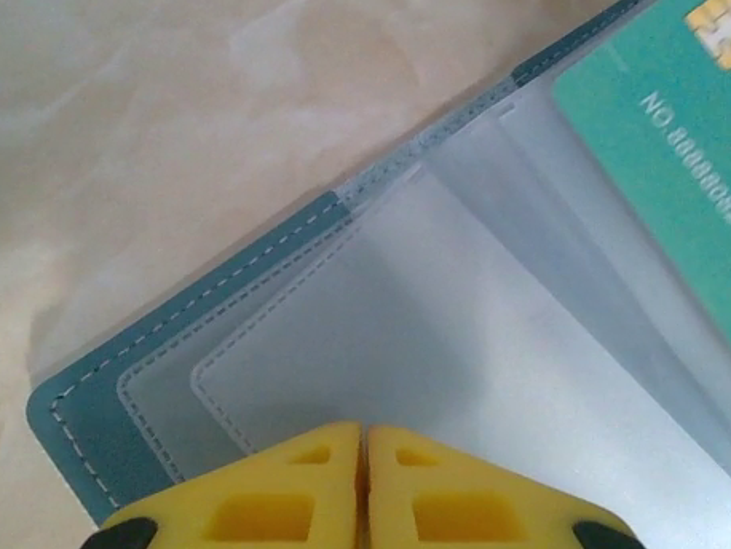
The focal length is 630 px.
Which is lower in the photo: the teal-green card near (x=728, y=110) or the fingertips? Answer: The fingertips
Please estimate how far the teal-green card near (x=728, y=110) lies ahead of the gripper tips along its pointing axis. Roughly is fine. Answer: Approx. 0.03 meters
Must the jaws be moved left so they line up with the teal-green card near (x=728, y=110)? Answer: No
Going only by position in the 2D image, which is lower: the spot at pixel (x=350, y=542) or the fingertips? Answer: The spot at pixel (x=350, y=542)
